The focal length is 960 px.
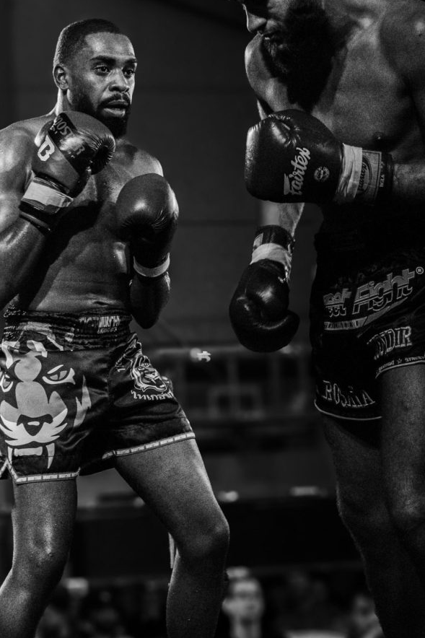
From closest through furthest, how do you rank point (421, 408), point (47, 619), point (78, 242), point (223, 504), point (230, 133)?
point (421, 408) < point (78, 242) < point (223, 504) < point (47, 619) < point (230, 133)

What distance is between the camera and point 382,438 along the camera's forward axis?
1.74 metres

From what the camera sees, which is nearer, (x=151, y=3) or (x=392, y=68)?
(x=392, y=68)

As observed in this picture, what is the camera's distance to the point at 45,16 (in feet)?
29.0

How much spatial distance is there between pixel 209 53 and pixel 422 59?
7.73 m

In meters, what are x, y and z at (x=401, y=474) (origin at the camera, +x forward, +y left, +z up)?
(1.67, -0.33, -0.27)

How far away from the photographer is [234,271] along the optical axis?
9.02 m

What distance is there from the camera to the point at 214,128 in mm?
8983

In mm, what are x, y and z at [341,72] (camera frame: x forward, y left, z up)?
(1845, -250, 476)

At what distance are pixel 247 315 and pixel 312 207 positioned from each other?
22.6ft

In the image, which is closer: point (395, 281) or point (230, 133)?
point (395, 281)

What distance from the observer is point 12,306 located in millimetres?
2048

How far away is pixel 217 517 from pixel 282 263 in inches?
21.3

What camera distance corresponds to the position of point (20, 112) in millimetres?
8593

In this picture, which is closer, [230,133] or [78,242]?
[78,242]

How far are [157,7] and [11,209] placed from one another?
7.72 metres

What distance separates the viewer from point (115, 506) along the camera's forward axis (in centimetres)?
400

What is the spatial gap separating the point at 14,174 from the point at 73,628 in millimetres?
3623

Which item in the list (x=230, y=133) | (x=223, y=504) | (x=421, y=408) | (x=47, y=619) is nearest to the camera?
(x=421, y=408)

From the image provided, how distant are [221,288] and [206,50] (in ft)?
7.52

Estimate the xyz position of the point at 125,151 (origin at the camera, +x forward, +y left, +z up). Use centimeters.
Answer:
(221, 20, 39)

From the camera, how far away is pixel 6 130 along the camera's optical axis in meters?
2.05

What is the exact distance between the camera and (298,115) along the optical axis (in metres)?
1.74
